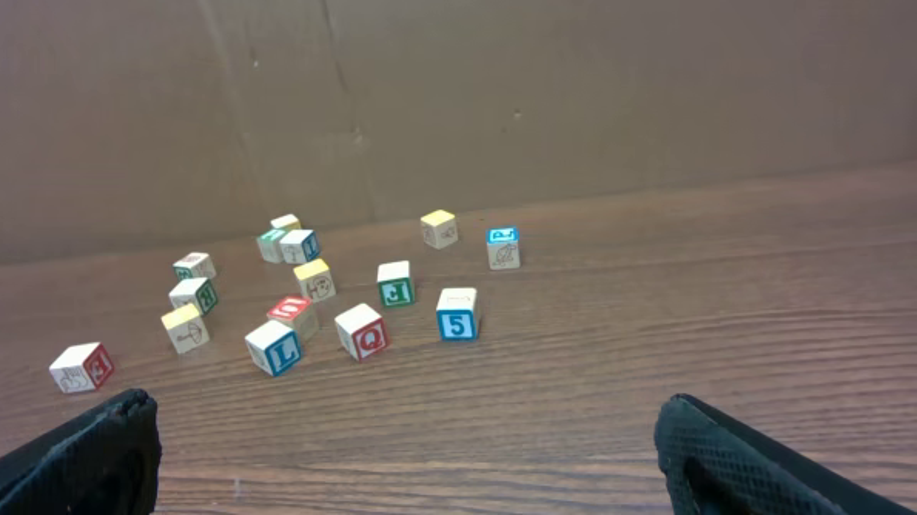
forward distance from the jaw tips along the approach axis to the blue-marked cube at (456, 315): 26 cm
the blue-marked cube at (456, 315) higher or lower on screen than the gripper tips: higher
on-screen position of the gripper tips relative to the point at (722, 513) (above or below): above
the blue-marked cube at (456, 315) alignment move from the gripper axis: right by 3 cm / down by 15 cm
